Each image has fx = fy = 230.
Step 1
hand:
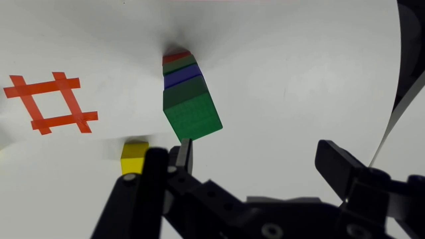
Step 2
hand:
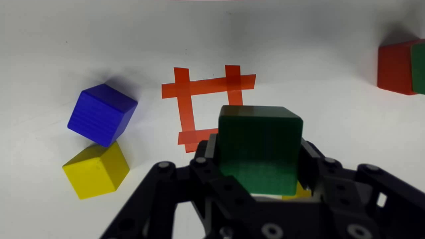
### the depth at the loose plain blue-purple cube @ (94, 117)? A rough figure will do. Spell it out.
Ten inches

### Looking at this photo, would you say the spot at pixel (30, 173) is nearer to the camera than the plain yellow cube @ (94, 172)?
Nope

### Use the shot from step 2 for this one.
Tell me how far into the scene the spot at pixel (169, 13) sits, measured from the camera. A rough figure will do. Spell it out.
Ten inches

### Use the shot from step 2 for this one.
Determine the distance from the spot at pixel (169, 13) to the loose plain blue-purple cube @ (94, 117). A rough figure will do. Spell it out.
Six inches

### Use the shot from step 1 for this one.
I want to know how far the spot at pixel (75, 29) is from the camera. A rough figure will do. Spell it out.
Fourteen inches

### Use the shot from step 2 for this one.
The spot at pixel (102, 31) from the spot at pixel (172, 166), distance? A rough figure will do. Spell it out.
Nine inches

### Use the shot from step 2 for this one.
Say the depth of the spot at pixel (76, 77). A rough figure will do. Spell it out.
Eleven inches

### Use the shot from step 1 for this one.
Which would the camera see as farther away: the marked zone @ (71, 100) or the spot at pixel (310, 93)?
The spot at pixel (310, 93)

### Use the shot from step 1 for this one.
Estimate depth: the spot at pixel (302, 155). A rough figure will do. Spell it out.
Twenty-three inches

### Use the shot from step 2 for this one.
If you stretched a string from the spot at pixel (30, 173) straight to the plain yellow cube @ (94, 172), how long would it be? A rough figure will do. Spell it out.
Five inches

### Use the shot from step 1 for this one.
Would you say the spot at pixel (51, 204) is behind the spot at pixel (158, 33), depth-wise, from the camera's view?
Yep

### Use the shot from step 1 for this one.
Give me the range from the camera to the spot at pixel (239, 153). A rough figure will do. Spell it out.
Twenty-one inches

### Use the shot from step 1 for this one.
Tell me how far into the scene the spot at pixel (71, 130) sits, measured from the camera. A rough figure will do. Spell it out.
Seventeen inches

